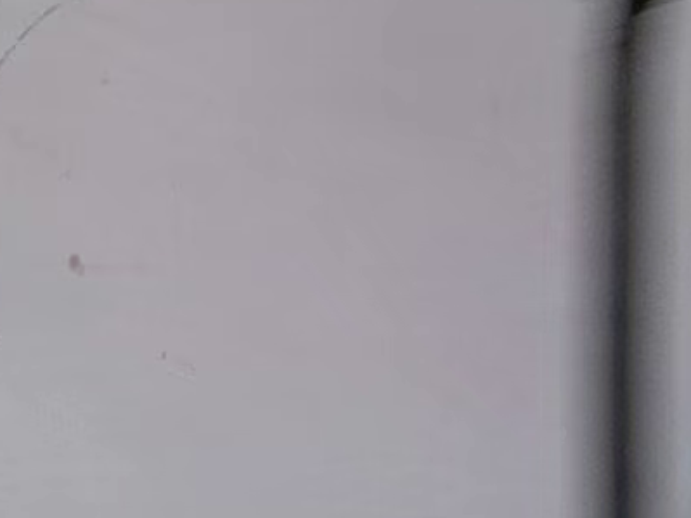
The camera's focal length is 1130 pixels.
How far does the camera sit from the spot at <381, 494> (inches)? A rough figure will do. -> 19 in
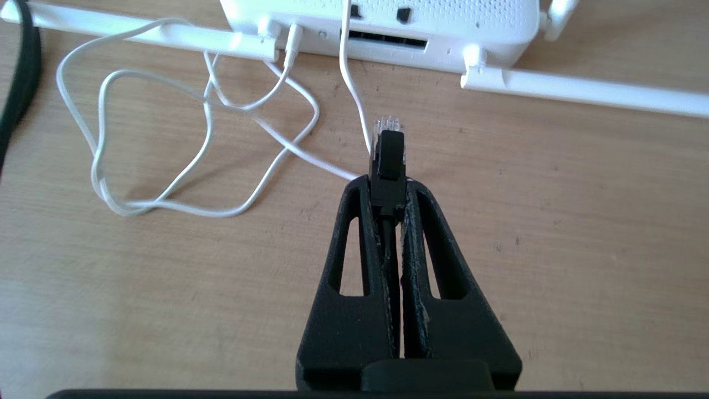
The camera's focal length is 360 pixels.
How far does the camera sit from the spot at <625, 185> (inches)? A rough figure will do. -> 9 in
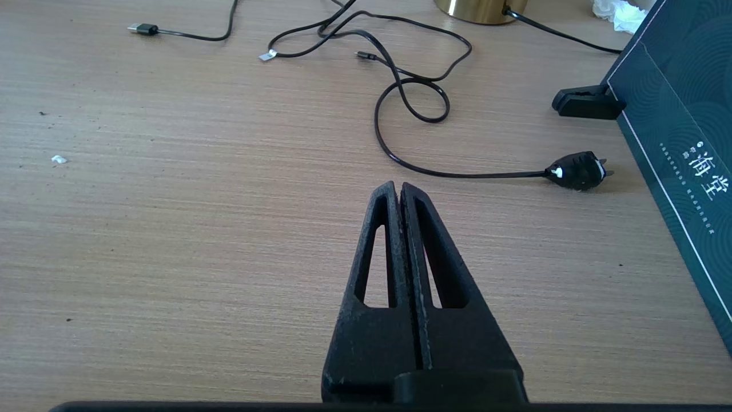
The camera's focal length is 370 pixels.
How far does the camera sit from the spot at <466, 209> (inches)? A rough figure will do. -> 11 in
